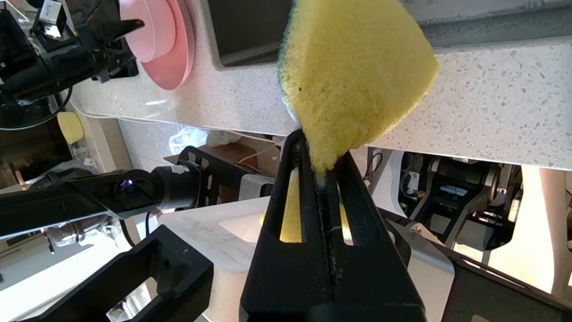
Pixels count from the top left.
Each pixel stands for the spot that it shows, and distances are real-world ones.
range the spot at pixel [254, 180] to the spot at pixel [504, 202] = 80.5 cm.
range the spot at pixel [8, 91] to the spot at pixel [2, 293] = 309.6 cm.
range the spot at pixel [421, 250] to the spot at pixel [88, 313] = 35.8 cm.
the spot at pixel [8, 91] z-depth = 47.1 cm.
